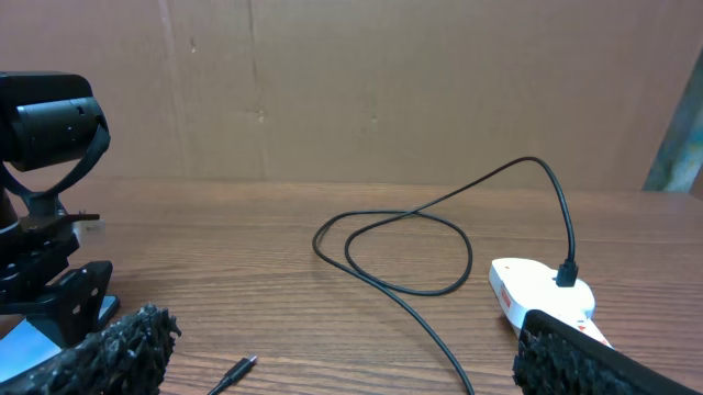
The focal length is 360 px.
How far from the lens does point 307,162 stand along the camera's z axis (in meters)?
0.635

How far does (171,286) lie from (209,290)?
43 millimetres

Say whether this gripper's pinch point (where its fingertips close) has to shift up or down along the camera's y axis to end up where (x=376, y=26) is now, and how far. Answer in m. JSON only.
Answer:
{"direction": "up", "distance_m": 0.292}

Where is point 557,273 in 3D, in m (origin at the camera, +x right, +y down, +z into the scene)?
(0.180, 0.067, 0.305)

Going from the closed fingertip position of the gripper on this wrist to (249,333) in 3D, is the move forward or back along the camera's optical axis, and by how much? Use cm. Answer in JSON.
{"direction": "forward", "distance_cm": 23.5}

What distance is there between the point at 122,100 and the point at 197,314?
1.478ft

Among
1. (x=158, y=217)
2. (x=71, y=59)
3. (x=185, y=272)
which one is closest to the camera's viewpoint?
(x=185, y=272)

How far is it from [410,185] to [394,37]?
0.797 feet

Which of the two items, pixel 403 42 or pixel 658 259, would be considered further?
pixel 403 42

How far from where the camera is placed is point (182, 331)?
0.329 m

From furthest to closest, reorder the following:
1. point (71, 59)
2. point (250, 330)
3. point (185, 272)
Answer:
point (71, 59) → point (185, 272) → point (250, 330)

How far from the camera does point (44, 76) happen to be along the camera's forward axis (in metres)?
0.257

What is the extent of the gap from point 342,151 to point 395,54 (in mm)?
181

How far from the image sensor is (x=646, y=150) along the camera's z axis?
591 mm

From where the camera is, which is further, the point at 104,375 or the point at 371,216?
the point at 371,216

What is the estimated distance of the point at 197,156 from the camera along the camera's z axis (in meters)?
0.642

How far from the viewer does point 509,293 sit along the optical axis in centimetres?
31.6

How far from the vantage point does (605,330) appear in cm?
33.3

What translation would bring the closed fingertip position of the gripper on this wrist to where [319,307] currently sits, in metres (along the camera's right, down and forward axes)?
(-0.029, 0.078, 0.265)

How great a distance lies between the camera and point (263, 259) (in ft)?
1.421

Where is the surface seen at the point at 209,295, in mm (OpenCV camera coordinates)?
(-146, 105, 374)

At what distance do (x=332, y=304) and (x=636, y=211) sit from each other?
20.10 inches

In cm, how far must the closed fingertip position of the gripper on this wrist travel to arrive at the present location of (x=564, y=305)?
26.6

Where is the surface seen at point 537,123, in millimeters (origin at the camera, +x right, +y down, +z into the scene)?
(311, -120, 583)

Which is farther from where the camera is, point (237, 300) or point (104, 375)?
point (237, 300)

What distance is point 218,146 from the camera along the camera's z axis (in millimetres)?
631

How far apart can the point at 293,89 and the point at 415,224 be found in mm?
294
